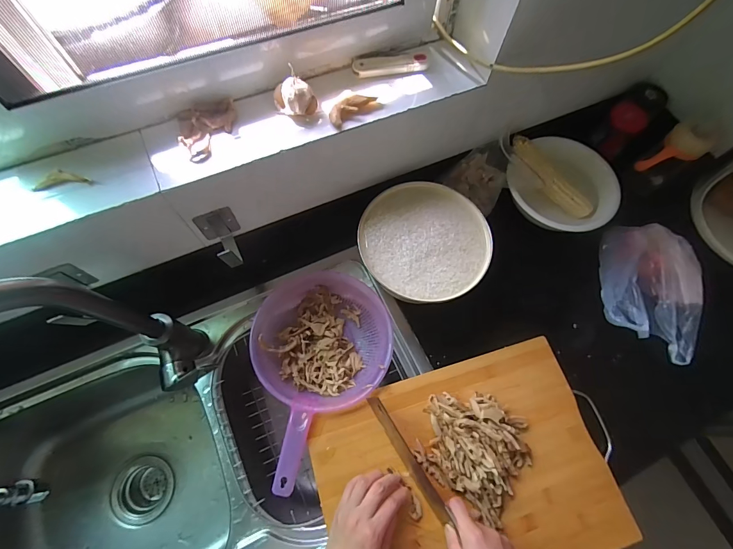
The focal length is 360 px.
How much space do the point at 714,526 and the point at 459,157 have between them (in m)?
1.53

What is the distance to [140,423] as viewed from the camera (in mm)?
694

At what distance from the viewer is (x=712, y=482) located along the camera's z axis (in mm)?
1212

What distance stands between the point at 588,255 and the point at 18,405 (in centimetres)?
93.3

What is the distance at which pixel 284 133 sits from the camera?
446 mm

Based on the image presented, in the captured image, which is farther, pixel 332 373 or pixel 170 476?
pixel 170 476

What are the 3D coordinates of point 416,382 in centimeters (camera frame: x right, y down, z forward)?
(7.4, 16.2, 53.6)

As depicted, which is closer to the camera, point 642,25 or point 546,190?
point 642,25

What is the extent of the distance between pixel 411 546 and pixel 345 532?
0.10 metres

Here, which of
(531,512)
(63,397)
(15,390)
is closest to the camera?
(531,512)

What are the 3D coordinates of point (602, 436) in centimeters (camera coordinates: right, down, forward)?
(35.1, 24.1, 53.3)

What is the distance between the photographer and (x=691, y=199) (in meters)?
0.69

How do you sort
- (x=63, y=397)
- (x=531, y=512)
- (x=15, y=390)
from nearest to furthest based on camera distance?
(x=531, y=512)
(x=15, y=390)
(x=63, y=397)

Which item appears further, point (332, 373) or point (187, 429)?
point (187, 429)

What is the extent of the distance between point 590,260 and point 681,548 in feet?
4.26

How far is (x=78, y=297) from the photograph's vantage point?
361 mm

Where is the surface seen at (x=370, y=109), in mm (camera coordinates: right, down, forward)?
(5, -212, 462)

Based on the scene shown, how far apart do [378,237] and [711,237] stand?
2.162 feet

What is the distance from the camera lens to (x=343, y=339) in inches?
24.00

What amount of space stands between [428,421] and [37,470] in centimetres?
69.6

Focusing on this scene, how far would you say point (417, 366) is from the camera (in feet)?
1.85

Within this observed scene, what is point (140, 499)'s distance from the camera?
27.11 inches

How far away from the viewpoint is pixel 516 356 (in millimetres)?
559
